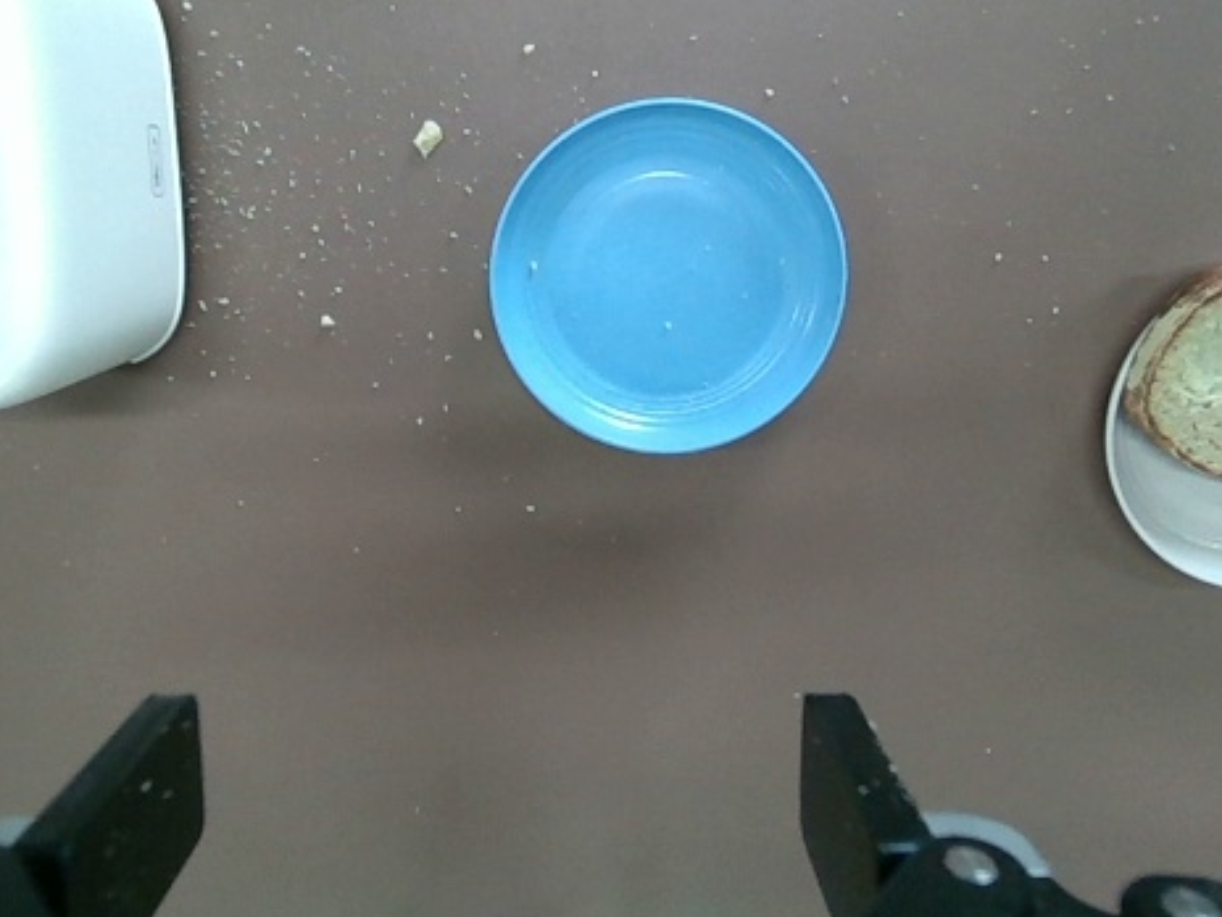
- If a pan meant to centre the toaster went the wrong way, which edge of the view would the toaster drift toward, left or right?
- left
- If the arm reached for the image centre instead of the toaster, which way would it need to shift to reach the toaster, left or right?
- left
